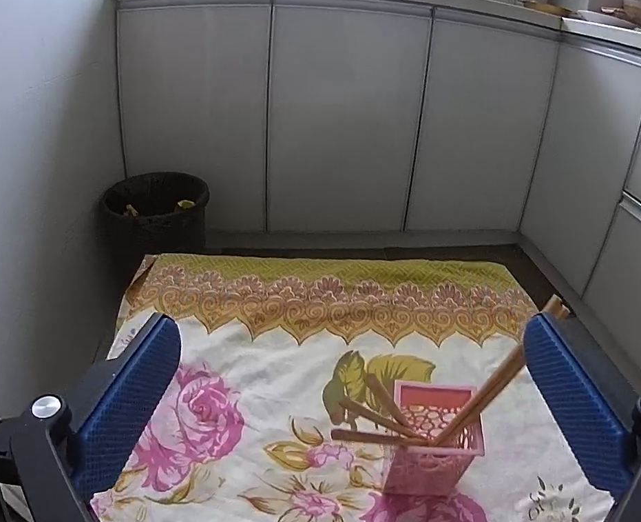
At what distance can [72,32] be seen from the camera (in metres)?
0.655

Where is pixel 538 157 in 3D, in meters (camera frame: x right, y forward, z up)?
(0.665, 1.152, 0.302)

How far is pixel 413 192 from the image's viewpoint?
1186mm

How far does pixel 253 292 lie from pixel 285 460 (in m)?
0.268

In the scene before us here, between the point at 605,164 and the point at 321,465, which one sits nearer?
the point at 321,465

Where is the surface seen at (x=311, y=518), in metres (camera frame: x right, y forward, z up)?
(-0.013, 0.350, -0.246)

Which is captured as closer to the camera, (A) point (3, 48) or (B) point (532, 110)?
(A) point (3, 48)

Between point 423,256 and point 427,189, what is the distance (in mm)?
212

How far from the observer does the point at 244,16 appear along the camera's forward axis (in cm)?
87.7

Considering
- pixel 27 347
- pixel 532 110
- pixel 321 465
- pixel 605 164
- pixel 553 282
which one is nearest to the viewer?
pixel 321 465

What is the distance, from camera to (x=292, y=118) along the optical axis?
1.033 m

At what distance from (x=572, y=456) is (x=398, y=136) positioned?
0.901 metres

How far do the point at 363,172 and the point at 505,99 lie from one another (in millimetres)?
456

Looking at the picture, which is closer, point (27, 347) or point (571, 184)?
point (27, 347)

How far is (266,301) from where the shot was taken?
0.595 metres

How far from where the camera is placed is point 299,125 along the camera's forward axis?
1045 mm

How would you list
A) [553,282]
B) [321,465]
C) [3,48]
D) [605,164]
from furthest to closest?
[553,282], [605,164], [3,48], [321,465]

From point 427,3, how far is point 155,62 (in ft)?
2.294

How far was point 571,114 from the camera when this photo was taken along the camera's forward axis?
96.3 centimetres

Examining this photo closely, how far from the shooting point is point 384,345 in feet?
1.803

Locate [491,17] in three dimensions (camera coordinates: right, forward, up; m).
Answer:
(0.445, 0.912, 0.626)

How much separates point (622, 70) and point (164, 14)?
1.115 meters

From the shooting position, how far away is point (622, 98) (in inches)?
29.76
